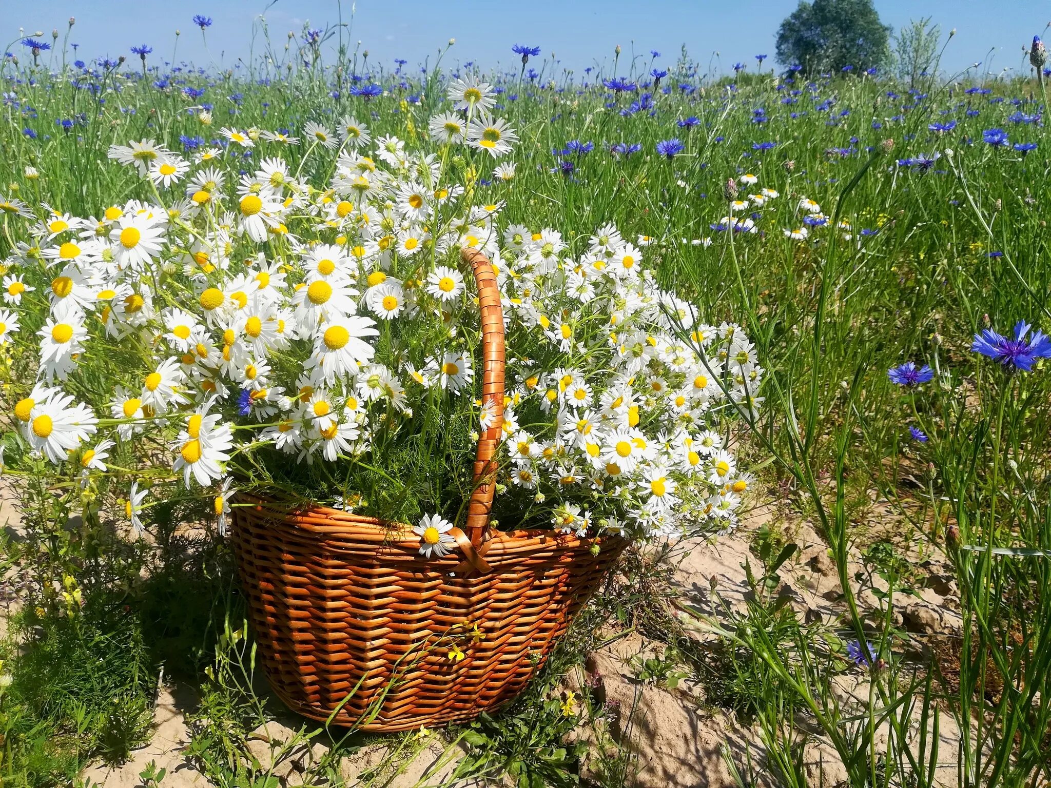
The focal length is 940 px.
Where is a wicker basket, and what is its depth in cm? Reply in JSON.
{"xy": [409, 602], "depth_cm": 74.2}
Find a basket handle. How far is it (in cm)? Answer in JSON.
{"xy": [488, 394], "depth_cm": 67.2}
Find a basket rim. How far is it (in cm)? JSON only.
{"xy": [402, 527], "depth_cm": 70.2}
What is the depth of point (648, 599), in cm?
95.2
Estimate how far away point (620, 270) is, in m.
0.86
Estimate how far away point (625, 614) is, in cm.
93.1
